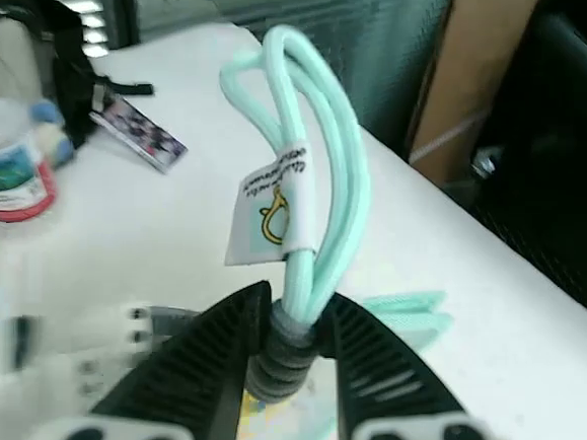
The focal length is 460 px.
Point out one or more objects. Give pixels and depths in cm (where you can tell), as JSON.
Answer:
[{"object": "mint cord", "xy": [355, 181]}, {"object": "white tag", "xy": [271, 206]}, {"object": "grey collar", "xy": [283, 361], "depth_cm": 12.9}]

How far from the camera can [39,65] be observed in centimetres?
42.1

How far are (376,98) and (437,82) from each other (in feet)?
0.561

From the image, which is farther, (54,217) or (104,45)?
(104,45)

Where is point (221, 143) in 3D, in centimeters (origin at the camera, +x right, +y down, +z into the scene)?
(-9.4, -10.0, 60.1)

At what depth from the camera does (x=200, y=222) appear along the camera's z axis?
20.21 inches

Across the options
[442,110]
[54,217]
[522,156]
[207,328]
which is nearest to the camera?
[207,328]

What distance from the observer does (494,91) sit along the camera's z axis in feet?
5.289

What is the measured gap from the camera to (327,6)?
0.952 metres

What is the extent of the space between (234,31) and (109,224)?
0.436 meters

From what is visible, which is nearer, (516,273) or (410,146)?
(516,273)

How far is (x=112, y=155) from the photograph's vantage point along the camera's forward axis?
1.823 feet

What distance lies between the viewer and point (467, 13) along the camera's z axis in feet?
3.710

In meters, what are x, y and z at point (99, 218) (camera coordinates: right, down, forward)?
(-0.206, -0.002, 0.496)

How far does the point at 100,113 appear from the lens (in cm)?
51.6

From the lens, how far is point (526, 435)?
1.362ft

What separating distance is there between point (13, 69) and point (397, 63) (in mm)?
1023

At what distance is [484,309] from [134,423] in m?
0.483
